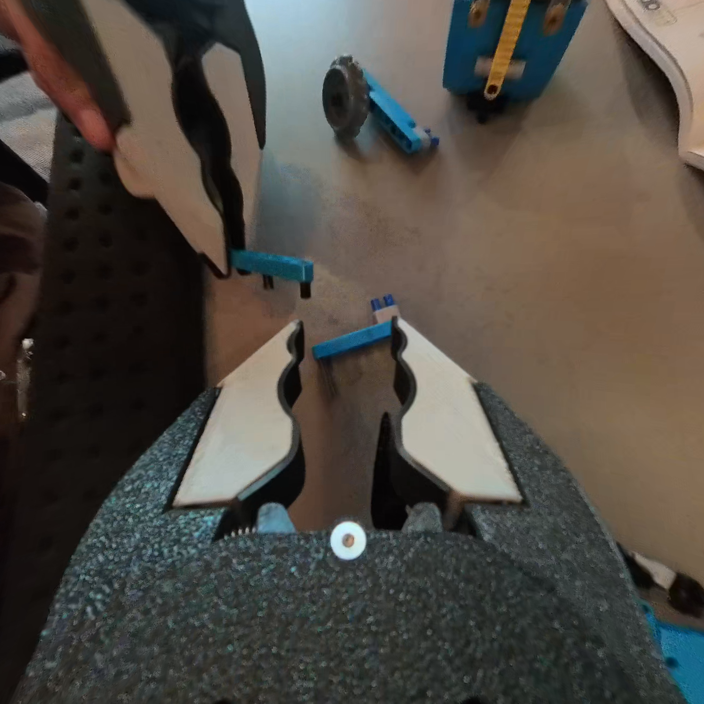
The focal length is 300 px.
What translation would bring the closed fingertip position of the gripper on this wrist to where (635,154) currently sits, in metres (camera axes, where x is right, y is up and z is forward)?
(0.168, 0.102, 0.023)

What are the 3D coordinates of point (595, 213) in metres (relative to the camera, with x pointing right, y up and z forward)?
(0.141, 0.080, 0.172)

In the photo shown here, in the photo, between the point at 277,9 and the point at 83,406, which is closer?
the point at 83,406

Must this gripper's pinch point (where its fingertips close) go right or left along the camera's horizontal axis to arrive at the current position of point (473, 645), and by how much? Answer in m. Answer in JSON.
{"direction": "right", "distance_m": 0.017}

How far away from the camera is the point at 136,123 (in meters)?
0.111

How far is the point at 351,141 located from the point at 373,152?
18mm

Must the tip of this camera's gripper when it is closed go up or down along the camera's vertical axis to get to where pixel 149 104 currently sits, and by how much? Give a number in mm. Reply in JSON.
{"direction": "up", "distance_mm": 80}

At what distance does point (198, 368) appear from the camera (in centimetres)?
17.8

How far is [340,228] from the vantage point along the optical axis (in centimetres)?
19.1

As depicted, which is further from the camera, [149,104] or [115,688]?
[149,104]

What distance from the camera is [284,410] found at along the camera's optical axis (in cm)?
8.3

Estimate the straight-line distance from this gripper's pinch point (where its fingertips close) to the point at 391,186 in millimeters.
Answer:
104

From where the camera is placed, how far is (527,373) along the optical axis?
16.0 centimetres

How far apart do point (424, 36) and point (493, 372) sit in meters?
0.243

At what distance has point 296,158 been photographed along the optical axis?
205 millimetres

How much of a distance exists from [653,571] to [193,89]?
0.987 ft

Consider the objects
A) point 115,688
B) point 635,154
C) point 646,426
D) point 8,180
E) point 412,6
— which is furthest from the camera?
point 8,180

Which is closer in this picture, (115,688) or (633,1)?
(115,688)

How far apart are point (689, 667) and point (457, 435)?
0.165m

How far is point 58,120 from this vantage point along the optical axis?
208 millimetres

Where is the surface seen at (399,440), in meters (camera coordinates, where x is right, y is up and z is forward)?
(0.012, -0.022, 0.074)

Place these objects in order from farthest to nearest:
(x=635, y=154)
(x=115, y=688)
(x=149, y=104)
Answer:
1. (x=635, y=154)
2. (x=149, y=104)
3. (x=115, y=688)

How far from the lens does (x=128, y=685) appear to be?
1.47 inches

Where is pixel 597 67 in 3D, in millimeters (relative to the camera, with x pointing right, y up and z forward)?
(156, 182, 188)

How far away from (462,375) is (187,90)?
0.177 m

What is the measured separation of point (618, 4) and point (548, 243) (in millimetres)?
170

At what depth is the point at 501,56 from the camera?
14.9cm
